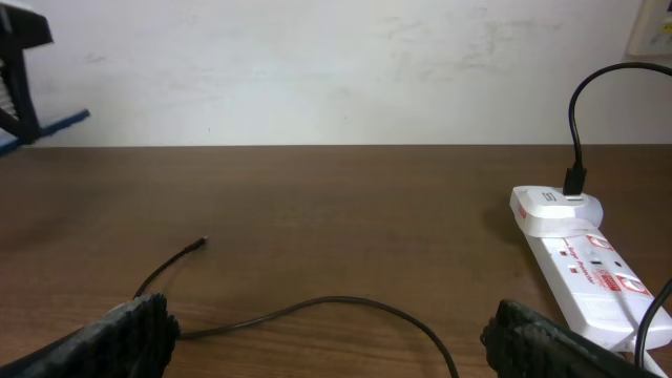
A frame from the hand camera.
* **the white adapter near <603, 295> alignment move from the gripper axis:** Right 21.5 cm, then down 11.9 cm
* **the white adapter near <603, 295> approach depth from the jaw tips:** 13.9 cm
